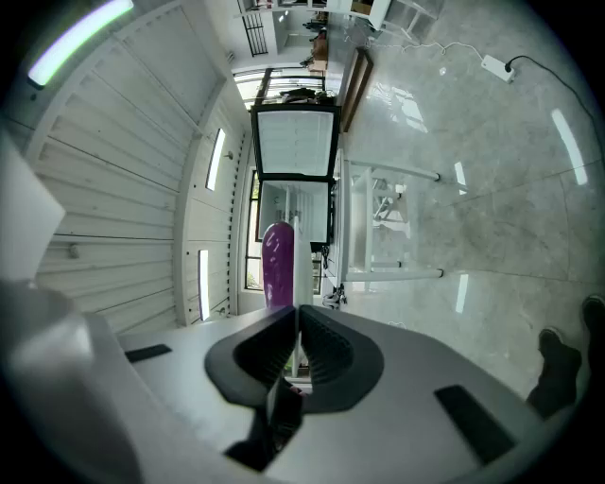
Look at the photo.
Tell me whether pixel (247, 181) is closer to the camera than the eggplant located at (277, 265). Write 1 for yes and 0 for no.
0

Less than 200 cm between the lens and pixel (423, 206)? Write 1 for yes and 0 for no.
1

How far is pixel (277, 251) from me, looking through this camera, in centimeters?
About 14.6 cm.

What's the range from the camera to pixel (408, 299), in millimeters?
About 1067 mm.

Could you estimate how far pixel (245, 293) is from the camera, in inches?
About 140.3 in.

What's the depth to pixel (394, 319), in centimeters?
About 120.8 cm.

